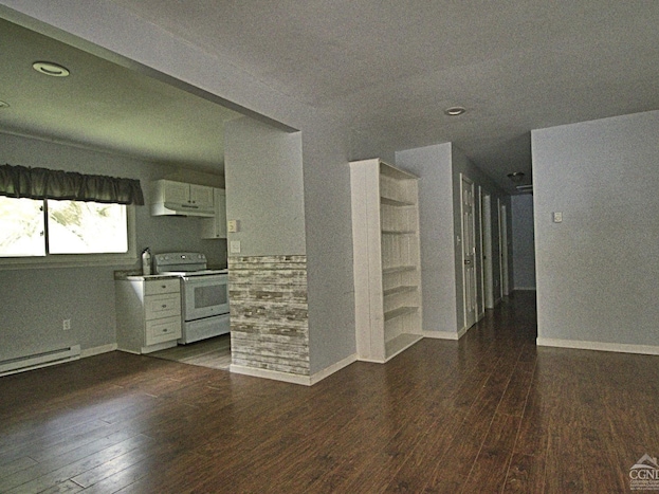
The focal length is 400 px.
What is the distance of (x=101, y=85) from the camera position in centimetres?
297

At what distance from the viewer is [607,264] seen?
407cm

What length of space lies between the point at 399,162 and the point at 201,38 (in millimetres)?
3270

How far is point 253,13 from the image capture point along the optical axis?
2098mm

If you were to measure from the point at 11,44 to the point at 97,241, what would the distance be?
288cm

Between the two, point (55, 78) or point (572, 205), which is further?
point (572, 205)

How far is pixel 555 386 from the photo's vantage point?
122 inches

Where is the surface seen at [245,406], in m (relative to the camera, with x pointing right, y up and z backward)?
(-0.61, -1.16, -2.93)

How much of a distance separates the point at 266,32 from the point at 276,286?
77.8 inches

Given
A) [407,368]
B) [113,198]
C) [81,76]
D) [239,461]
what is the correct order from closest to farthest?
1. [239,461]
2. [81,76]
3. [407,368]
4. [113,198]

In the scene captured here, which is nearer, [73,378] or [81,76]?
[81,76]

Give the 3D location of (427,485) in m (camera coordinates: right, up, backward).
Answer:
(0.47, -1.13, -1.90)

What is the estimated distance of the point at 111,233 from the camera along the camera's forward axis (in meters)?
5.01

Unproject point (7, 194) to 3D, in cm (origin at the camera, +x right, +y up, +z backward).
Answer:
(-314, 52, -395)

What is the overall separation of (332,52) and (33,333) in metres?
4.08

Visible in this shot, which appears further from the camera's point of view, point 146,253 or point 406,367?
point 146,253

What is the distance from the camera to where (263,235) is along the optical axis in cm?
358

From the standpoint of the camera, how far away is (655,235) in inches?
154

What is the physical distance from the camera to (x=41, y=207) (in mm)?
4364

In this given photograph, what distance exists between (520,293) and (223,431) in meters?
8.03

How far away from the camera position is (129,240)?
202 inches

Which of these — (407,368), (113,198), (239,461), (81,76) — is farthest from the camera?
(113,198)

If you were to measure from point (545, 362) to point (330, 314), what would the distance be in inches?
80.5
